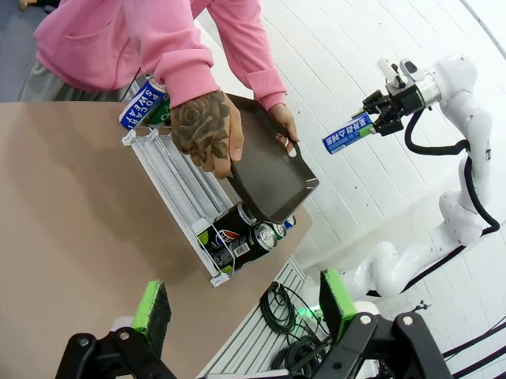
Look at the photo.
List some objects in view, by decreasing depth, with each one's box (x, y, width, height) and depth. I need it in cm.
- white wire rack: [122, 126, 113, 161], 66.6 cm
- black soda can: [198, 201, 59, 52], 54.0 cm
- black soda can: [212, 223, 66, 49], 52.4 cm

